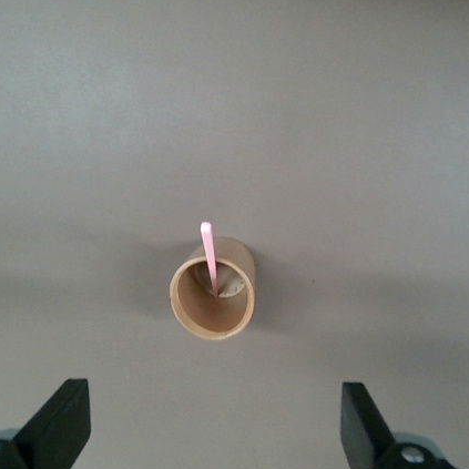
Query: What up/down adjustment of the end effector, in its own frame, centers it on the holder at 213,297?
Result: down 5.5 centimetres
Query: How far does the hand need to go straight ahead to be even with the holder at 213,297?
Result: 34.8 centimetres
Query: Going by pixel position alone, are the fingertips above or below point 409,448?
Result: above
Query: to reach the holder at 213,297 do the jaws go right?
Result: no
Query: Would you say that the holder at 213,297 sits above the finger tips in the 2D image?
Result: yes
